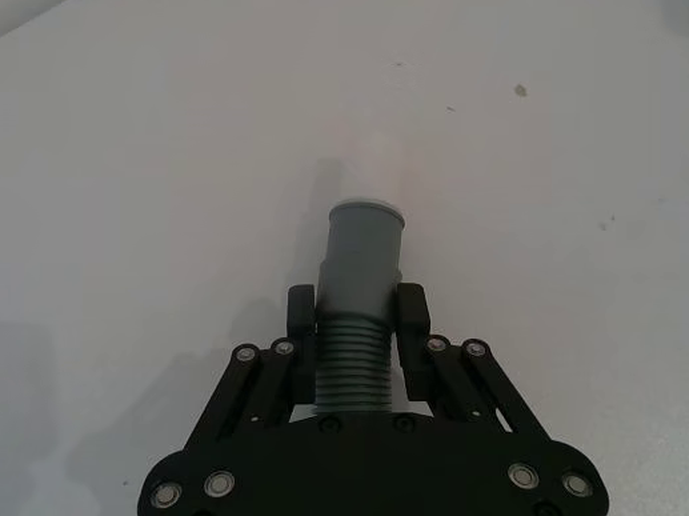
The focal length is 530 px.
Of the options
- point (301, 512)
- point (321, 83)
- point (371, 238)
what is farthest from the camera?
point (321, 83)

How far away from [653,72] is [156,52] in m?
0.230

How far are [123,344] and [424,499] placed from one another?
13.8 centimetres

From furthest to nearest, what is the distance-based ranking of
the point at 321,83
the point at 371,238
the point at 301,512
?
the point at 321,83 > the point at 371,238 > the point at 301,512

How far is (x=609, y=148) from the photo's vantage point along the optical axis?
8.47 inches

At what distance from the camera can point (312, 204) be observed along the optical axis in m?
0.211

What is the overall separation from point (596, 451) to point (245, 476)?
12.1cm

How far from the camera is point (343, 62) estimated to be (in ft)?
0.763

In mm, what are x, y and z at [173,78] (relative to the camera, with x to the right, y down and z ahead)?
(-80, -84, 241)

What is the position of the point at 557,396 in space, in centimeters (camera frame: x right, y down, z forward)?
(7.0, 4.6, 17.4)

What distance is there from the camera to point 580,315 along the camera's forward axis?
18.6 centimetres

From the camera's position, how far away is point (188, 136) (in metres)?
0.228

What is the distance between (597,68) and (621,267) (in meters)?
0.096

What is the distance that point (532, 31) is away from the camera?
9.34 inches

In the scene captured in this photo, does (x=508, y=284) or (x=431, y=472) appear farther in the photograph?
(x=508, y=284)

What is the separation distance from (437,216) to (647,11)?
156mm

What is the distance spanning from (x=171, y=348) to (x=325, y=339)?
7.2 cm

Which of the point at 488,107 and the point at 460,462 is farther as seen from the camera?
the point at 488,107

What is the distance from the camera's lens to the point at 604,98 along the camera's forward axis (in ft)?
0.739

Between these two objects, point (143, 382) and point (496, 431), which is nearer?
point (496, 431)

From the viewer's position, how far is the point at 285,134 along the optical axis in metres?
0.226

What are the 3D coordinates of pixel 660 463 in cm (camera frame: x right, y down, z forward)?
(10.1, 6.5, 16.9)

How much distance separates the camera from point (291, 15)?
0.813ft
